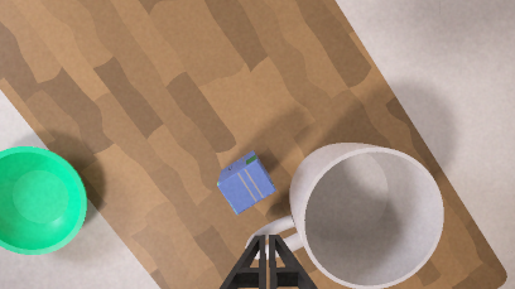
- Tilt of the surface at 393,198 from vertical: 7 degrees
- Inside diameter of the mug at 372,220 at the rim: 8.6 cm
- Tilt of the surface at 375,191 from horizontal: 0 degrees
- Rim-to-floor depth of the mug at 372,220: 8.4 cm
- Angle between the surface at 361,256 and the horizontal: 88 degrees
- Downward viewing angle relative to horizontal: 85 degrees
